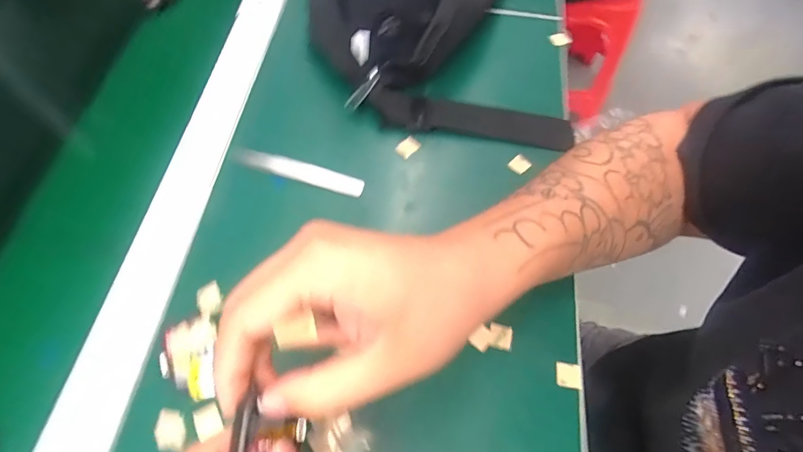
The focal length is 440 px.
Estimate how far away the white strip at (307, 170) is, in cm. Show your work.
Edge pixels: (235, 152), (363, 189)
True size ≈ 11.1 cm
Apparent size = √((363 − 235)² + (189 − 152)²) = 133 px
Distance from the camera = focal length × true size / apparent size = 440 × 11.1 / 133 = 36.7 cm
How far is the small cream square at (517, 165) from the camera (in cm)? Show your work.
Edge pixels: (512, 171), (526, 158)
True size ≈ 1.7 cm
Apparent size = √((526 − 512)² + (171 − 158)²) = 19 px
Distance from the camera = focal length × true size / apparent size = 440 × 1.7 / 19 = 39.4 cm
